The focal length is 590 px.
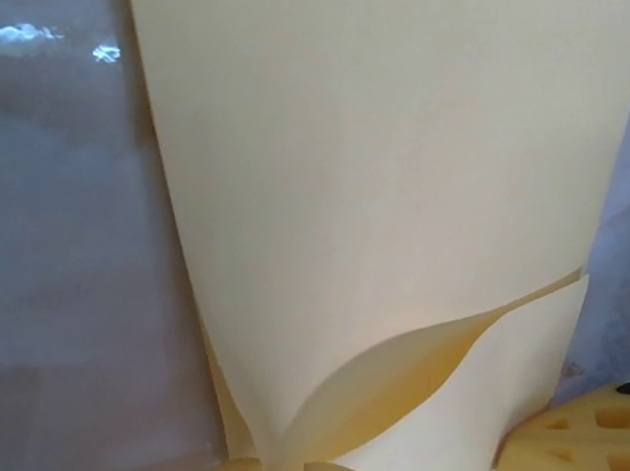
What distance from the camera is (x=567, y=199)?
0.132 meters

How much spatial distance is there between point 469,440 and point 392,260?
62 millimetres

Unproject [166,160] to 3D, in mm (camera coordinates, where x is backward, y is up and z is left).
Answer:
(-72, 9, 18)

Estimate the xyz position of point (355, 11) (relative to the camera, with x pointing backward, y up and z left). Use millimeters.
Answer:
(-82, 30, -5)

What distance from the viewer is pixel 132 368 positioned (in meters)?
0.078

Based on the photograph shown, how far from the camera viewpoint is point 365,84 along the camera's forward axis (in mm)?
88

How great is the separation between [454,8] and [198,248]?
0.176ft

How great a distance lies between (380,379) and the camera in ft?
0.371

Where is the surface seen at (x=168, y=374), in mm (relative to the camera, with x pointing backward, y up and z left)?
(-82, -20, 21)

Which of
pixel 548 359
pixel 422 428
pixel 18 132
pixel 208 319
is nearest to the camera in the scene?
pixel 18 132

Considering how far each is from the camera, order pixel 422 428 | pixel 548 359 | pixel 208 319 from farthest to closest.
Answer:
pixel 548 359
pixel 422 428
pixel 208 319

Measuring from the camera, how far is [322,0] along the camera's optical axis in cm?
7.9

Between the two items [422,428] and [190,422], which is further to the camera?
[422,428]

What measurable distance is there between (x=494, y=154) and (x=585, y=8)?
0.031 meters

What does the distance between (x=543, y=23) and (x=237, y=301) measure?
0.238ft

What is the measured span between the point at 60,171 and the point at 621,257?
0.145m

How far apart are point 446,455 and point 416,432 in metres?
0.016

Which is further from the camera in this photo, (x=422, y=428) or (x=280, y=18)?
(x=422, y=428)

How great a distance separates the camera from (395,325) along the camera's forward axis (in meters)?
0.111

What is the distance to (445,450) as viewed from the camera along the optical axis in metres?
0.136

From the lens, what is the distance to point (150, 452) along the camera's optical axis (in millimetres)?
85

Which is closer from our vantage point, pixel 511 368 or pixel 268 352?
pixel 268 352

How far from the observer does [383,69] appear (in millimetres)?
89
